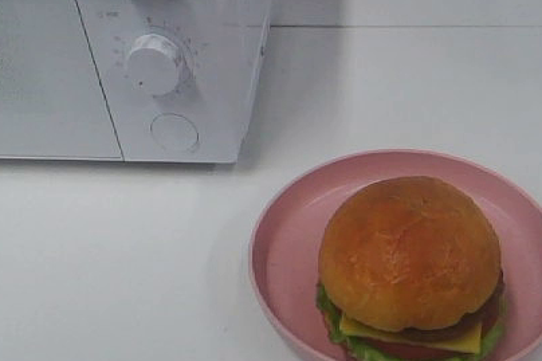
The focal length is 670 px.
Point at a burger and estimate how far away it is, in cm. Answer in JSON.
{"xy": [408, 297], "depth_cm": 34.9}
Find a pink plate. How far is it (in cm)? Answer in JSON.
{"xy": [290, 230], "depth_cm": 48.4}
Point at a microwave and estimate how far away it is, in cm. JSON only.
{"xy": [120, 66], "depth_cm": 46.9}
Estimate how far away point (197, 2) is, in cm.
43.0
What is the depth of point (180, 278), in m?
0.471
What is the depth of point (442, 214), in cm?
35.9
